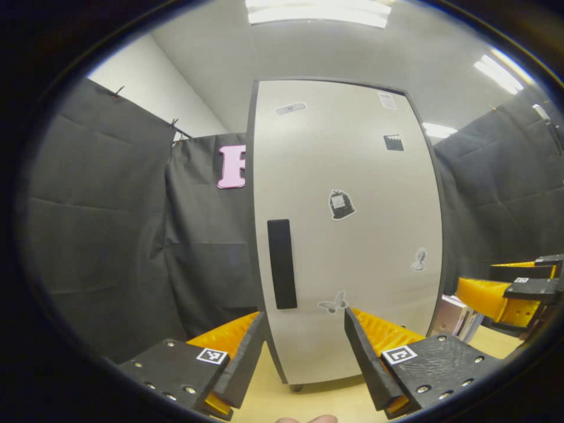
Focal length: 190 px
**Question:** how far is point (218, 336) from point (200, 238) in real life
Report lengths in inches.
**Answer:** 20 inches

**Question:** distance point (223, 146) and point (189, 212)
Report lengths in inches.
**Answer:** 12 inches

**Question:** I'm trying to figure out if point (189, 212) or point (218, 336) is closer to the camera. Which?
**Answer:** point (218, 336)

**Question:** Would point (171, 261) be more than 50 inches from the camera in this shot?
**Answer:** no

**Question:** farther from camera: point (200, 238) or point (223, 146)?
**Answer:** point (223, 146)

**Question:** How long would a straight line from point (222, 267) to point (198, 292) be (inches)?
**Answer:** 5 inches

